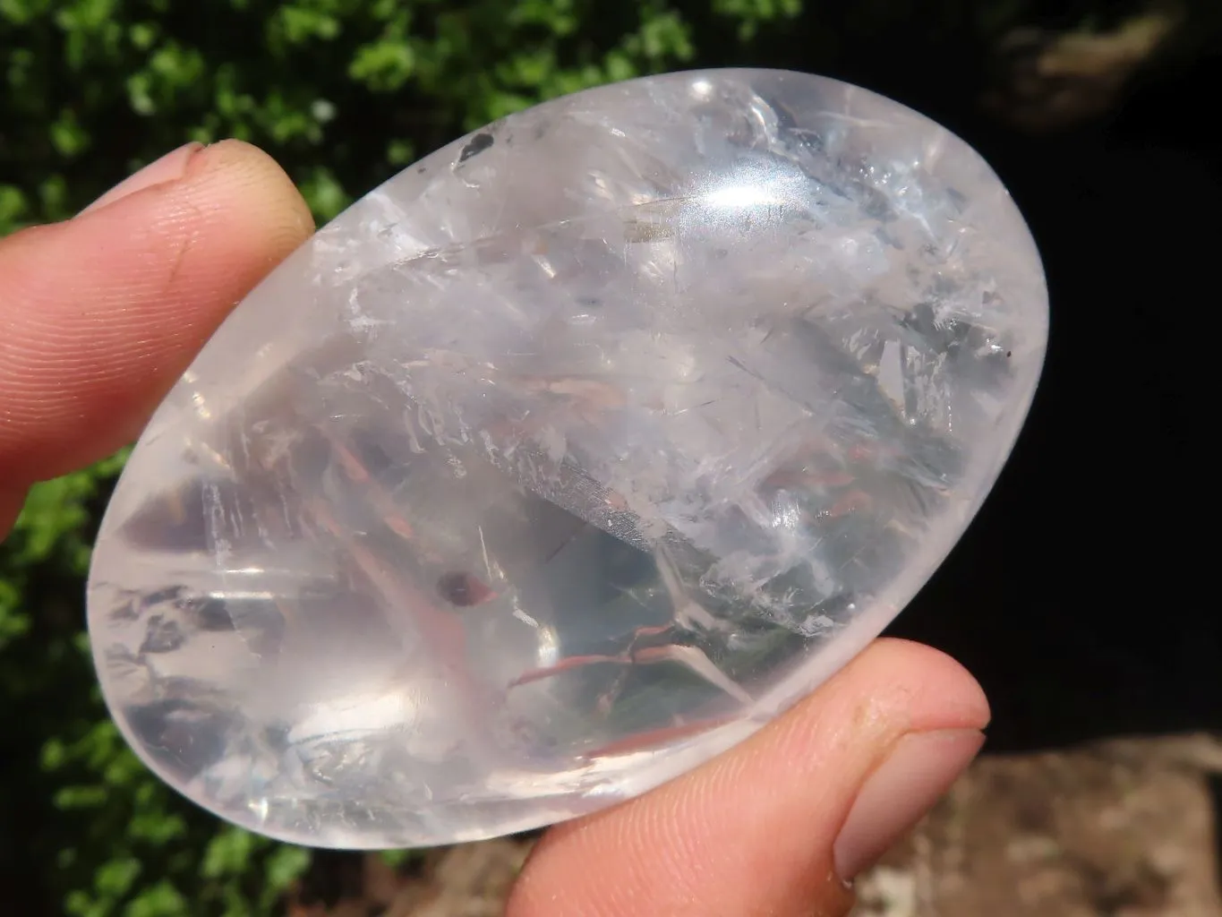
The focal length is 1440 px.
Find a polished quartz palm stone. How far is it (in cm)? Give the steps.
Position in the image: (566, 458)
Opposite edges: (119, 723), (1006, 194)
Size in the image = √((1006 − 119)² + (723 − 194)²) = 1033 px
Actual size ≈ 6.5 cm
Distance from the camera = focal length × actual size / size in the image = 1440 × 6.5 / 1033 = 9.1 cm
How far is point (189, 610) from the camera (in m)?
0.090
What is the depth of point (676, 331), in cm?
9.0
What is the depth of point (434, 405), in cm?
9.0
